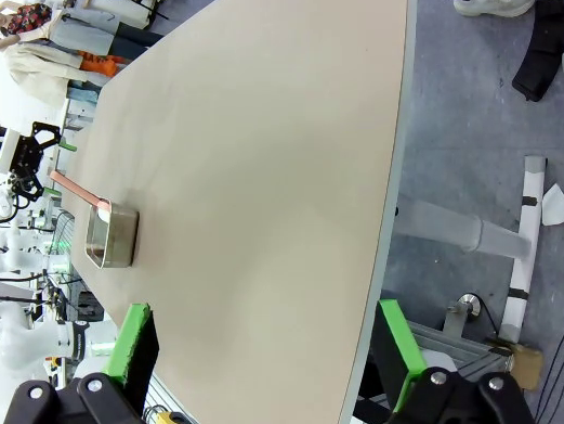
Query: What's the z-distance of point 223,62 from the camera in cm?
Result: 51.3
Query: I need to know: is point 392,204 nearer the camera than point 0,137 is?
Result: yes
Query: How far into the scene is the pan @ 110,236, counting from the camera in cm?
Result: 63.1
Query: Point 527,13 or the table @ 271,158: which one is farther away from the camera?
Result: point 527,13
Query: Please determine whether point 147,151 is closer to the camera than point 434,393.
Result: no
